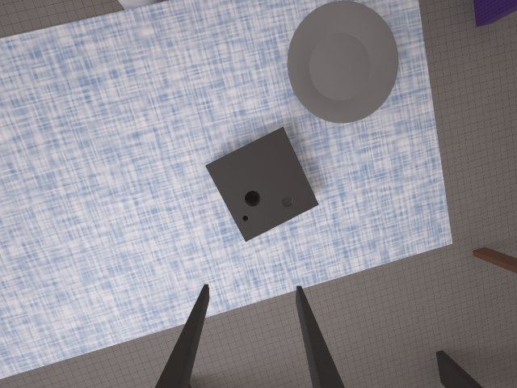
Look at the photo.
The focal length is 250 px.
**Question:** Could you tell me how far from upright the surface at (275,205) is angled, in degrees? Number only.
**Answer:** 90

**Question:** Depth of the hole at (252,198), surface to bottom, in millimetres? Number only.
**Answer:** 33

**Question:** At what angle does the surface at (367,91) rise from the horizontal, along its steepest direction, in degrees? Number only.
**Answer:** 23

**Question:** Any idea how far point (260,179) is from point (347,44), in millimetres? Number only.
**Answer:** 264

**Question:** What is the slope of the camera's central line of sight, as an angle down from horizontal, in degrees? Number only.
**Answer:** 80

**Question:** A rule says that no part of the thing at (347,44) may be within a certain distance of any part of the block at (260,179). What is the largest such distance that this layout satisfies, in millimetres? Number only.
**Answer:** 53

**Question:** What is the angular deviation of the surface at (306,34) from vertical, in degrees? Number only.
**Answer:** 70

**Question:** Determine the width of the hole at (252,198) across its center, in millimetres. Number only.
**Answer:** 24

